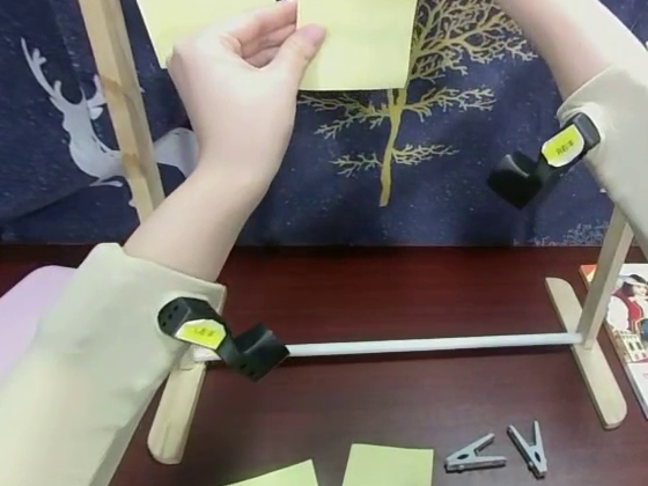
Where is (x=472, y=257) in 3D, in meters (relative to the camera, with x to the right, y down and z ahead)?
(0.203, 0.023, 0.731)

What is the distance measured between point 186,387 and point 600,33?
496 millimetres

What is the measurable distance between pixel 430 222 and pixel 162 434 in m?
0.389

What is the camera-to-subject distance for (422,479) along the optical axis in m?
0.491

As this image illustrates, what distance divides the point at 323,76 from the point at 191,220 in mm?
129

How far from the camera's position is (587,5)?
0.750 feet

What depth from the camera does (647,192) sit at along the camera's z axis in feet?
0.716

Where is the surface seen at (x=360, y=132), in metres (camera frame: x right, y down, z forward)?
(0.042, -0.142, 0.630)

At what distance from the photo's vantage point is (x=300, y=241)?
2.453 feet

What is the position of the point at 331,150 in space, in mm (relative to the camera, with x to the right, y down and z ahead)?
(9, -121, 649)

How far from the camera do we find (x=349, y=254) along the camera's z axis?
762 mm

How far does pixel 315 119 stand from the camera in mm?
629

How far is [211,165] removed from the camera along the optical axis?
0.304m

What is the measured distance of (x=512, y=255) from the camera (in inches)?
28.48

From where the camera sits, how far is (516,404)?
0.533 m
